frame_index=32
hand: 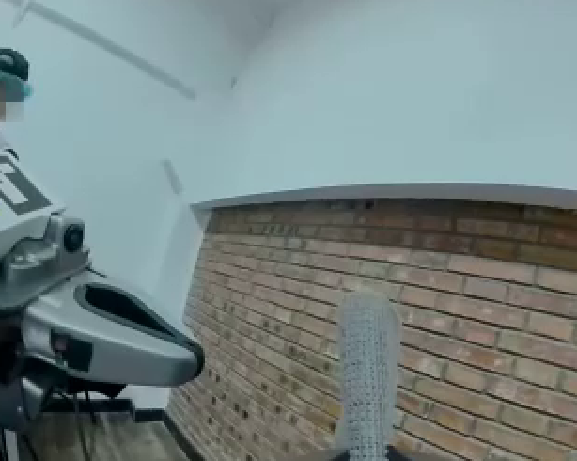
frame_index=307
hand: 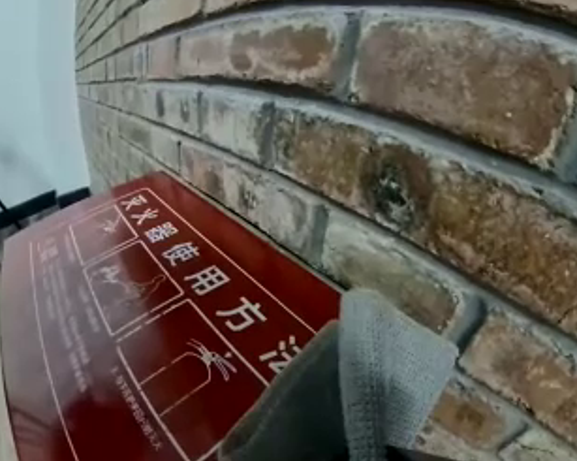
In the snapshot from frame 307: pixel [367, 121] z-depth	0.15m.
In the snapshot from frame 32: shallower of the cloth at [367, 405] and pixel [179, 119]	The cloth at [367, 405].
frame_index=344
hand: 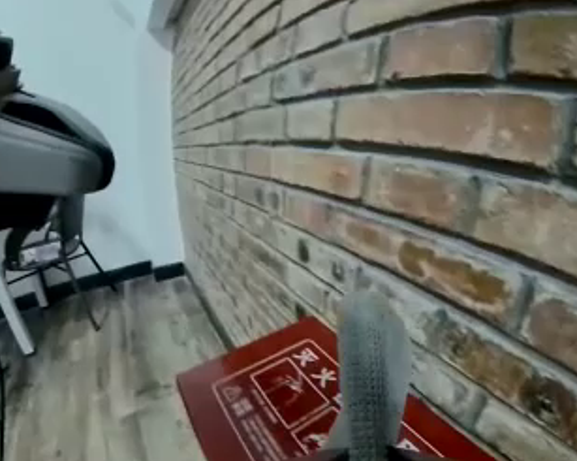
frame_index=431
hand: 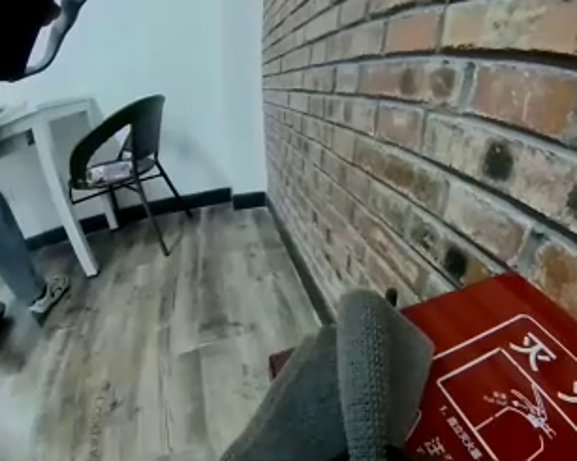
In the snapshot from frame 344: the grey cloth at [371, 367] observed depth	0.09m.
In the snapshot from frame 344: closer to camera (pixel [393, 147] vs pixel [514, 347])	Pixel [514, 347].
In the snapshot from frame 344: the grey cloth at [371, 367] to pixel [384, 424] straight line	0.02m.
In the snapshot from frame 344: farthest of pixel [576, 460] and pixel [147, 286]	Pixel [147, 286].
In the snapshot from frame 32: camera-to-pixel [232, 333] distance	1.35m.
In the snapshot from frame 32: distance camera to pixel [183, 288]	1.88m.
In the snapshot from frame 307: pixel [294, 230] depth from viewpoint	0.22m.
